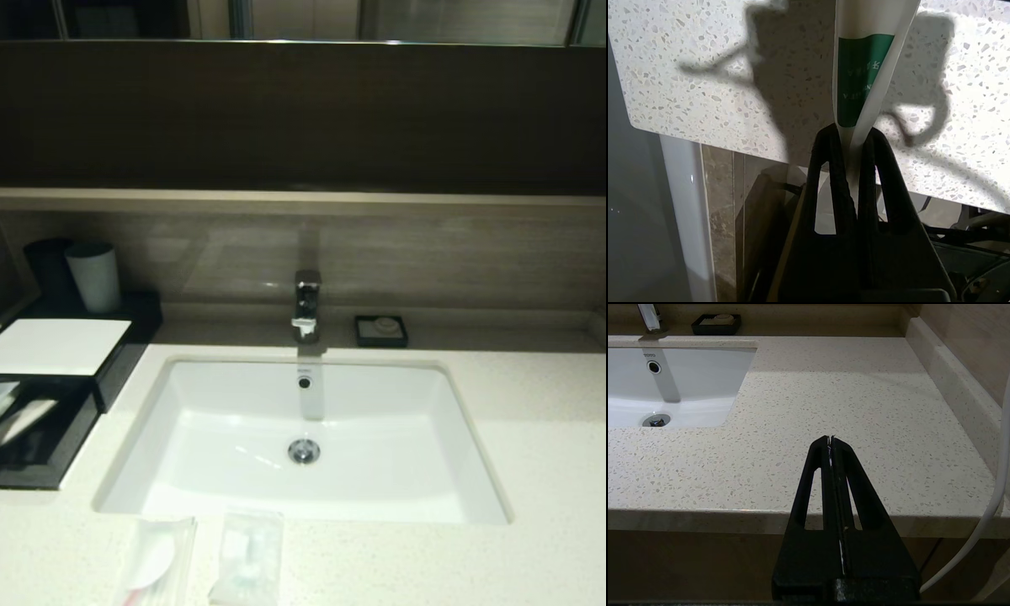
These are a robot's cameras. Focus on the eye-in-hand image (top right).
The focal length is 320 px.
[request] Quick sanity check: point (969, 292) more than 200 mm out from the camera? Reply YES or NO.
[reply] YES.
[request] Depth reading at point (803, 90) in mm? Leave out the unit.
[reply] 215
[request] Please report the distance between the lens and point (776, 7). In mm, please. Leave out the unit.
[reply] 187
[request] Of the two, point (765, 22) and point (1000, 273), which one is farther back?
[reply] point (1000, 273)
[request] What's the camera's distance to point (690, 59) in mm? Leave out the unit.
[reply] 219
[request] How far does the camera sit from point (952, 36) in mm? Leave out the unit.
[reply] 175
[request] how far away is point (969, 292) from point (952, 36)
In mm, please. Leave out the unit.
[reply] 370
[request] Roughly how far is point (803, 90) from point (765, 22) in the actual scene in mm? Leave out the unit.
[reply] 47
